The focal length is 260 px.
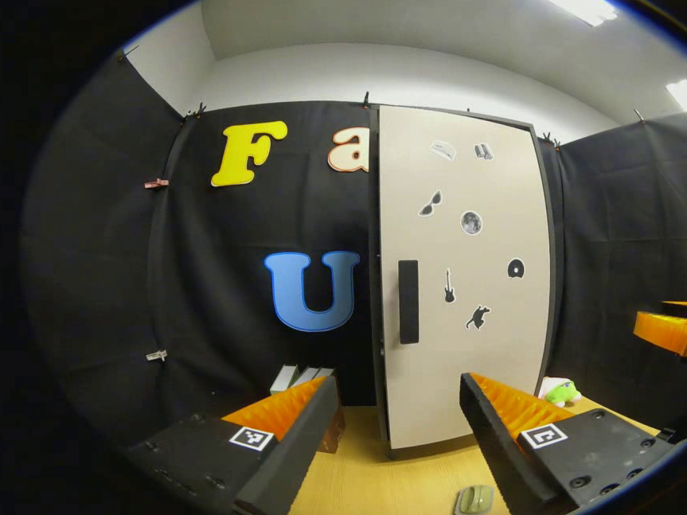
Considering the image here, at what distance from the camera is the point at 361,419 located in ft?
2.219

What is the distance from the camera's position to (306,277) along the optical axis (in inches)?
33.54

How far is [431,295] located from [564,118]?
145.5 centimetres

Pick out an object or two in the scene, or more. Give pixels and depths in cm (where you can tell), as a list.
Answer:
- green plush toy [560,392]: 49.2 cm
- table [380,485]
- black vertical handle [407,300]: 37.1 cm

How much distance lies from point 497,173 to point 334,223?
1.874 feet

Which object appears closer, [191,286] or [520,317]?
[520,317]

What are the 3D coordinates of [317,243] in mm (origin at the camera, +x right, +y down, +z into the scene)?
(-90, -52, 860)

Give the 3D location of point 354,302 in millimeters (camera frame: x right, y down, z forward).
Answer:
(35, 174, 848)

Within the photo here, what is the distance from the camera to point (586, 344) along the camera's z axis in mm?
642

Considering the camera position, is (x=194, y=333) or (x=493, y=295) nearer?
(x=493, y=295)

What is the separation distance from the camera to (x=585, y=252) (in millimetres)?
709

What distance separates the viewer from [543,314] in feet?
1.256

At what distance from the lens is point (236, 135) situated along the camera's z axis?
854 millimetres

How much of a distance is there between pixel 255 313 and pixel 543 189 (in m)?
0.927

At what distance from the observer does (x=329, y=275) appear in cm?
85.4

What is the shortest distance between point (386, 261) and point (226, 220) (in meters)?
0.678

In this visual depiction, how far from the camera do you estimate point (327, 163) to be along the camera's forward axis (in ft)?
2.891

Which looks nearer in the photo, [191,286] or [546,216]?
[546,216]
